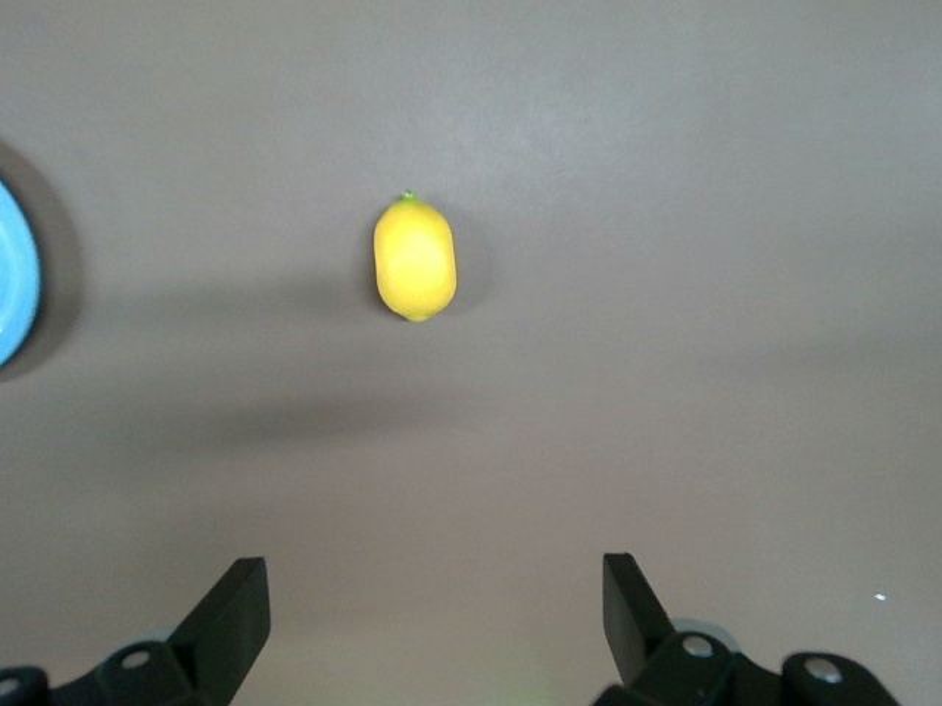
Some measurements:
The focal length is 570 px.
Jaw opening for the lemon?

Approximately 0.054 meters

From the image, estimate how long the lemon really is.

Approximately 0.095 meters

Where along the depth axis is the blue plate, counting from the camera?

Approximately 0.403 meters

